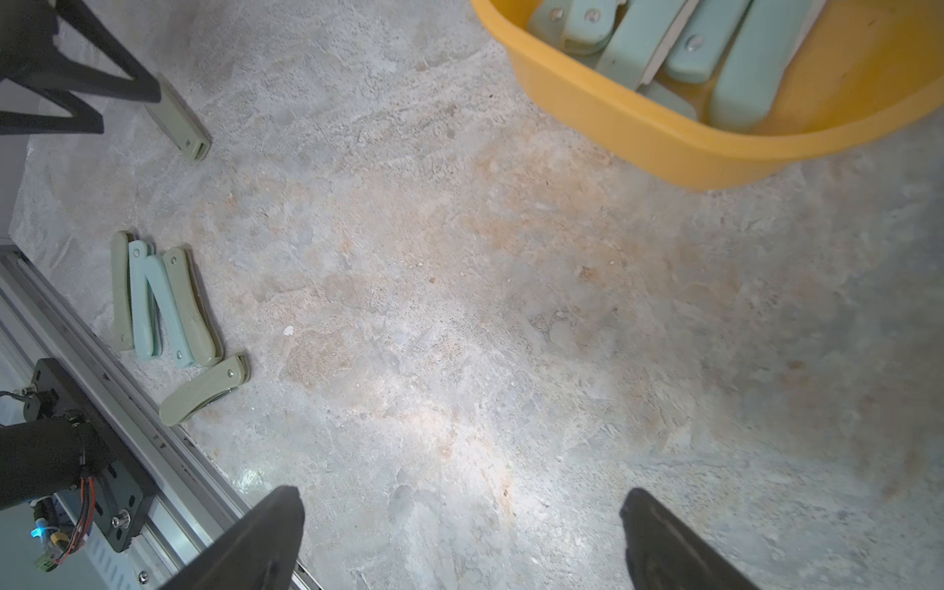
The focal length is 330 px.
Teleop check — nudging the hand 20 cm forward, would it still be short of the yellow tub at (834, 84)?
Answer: No
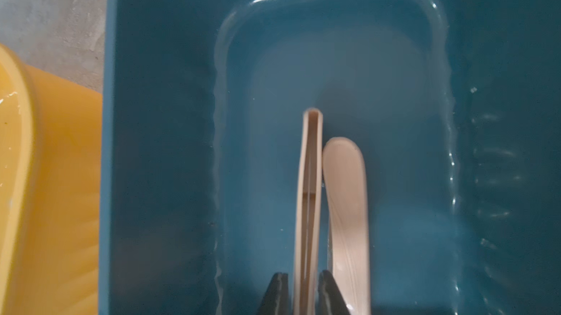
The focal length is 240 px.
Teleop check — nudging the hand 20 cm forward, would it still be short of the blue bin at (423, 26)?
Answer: No
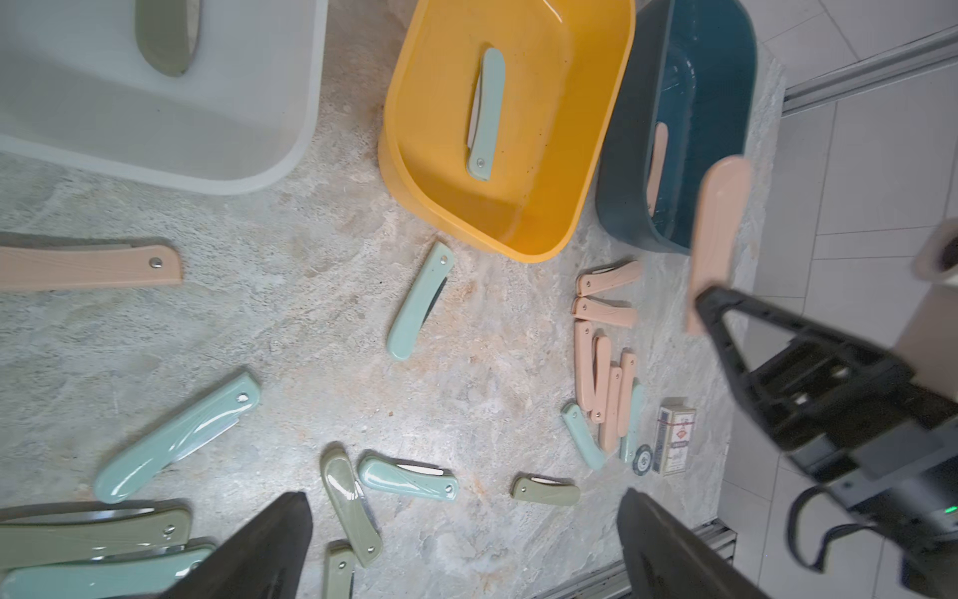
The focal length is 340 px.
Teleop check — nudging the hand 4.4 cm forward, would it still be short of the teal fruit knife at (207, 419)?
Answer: Yes
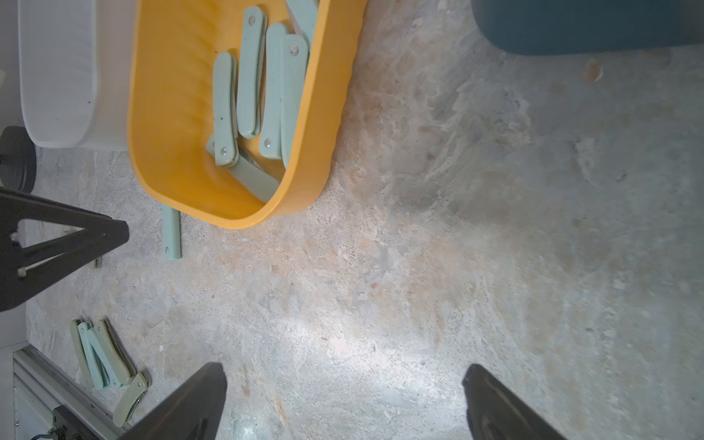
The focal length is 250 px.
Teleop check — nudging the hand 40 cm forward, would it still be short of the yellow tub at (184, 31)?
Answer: No
